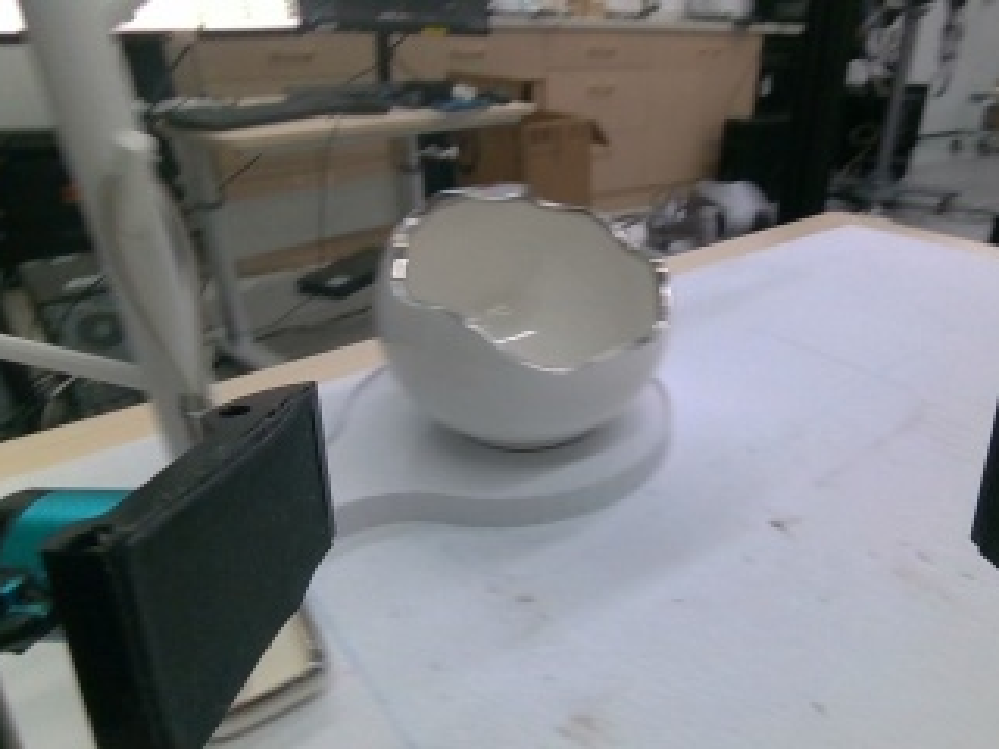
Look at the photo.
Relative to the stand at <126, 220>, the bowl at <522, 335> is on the right in the image.
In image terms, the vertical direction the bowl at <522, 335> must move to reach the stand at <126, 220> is up.
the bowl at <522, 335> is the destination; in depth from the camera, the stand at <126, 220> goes farther
